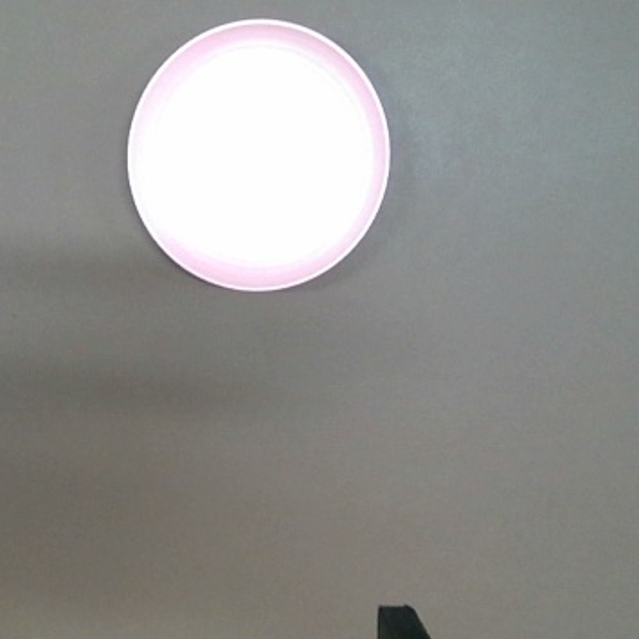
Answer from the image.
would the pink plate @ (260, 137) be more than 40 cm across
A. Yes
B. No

B. No

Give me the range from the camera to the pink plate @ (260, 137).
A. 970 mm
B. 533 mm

B. 533 mm

